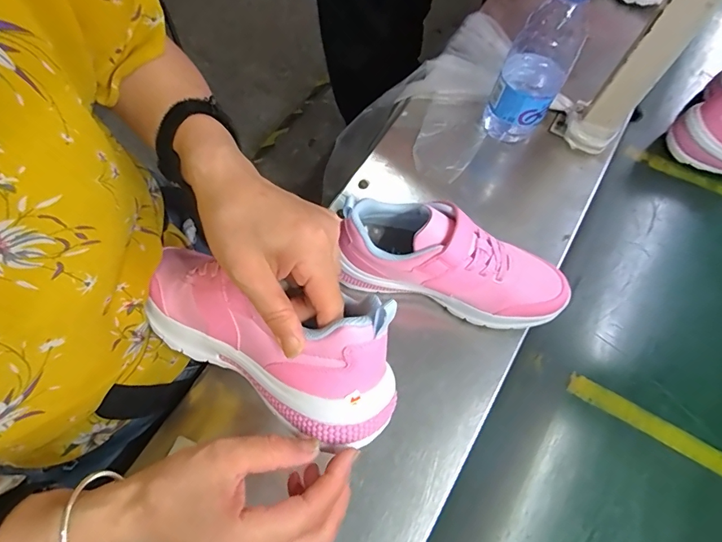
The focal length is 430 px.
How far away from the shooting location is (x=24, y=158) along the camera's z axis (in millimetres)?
205

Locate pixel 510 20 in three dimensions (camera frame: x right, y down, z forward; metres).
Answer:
(0.269, -0.458, 0.809)

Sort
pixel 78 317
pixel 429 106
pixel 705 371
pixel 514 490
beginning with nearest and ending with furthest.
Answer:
pixel 78 317 → pixel 514 490 → pixel 705 371 → pixel 429 106

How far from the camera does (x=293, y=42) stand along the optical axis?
1.872m

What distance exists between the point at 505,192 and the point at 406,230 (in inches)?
7.34

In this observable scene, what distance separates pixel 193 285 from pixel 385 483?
0.259 meters

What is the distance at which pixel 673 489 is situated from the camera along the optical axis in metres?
0.452

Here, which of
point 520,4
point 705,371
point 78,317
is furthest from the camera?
point 520,4

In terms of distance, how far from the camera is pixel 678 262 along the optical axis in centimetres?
57.4

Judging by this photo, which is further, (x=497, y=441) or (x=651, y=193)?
(x=651, y=193)

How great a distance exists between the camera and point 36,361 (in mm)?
230

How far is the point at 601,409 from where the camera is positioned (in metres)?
0.484

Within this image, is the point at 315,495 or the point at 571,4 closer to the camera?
the point at 315,495

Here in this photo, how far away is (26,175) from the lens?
0.206 meters

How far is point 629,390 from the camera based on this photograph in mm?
494

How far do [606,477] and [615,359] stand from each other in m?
0.127

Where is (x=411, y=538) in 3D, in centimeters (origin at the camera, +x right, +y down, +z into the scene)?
(4.4, 24.2, 39.2)

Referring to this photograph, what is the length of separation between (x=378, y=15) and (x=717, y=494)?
963 millimetres

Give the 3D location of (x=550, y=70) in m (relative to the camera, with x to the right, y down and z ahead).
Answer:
(0.218, -0.233, 0.519)

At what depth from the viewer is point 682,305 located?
0.548m

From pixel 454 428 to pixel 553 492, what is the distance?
11.6cm

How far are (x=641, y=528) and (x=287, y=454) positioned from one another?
383mm

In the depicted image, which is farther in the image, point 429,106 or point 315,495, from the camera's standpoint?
point 429,106
